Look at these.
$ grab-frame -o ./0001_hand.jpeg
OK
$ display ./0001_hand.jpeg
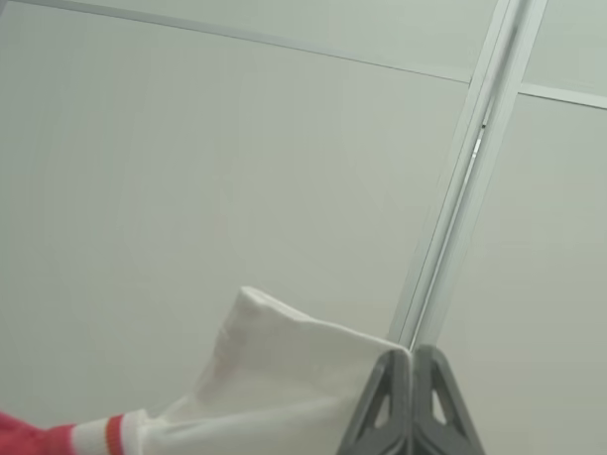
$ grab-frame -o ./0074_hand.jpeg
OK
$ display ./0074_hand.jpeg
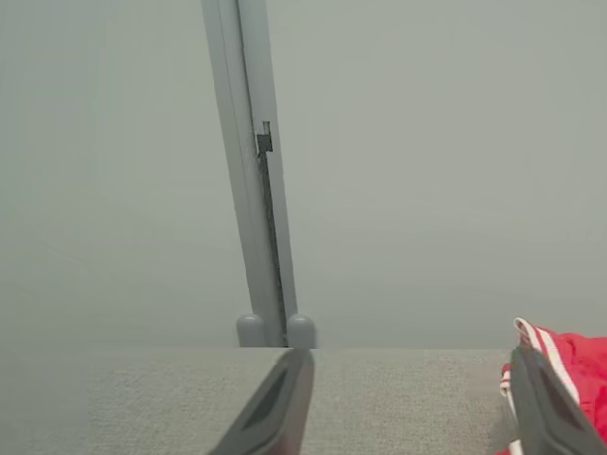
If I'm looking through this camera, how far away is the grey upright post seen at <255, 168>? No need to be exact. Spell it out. Six hundred eighty-six millimetres.
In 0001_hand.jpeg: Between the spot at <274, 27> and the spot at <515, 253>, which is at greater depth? The spot at <274, 27>.
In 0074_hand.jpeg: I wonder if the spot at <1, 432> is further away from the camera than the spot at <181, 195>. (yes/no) No.
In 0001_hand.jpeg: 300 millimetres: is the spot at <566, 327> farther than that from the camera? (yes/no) Yes.
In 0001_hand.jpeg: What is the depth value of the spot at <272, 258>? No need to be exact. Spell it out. Eight hundred ten millimetres.
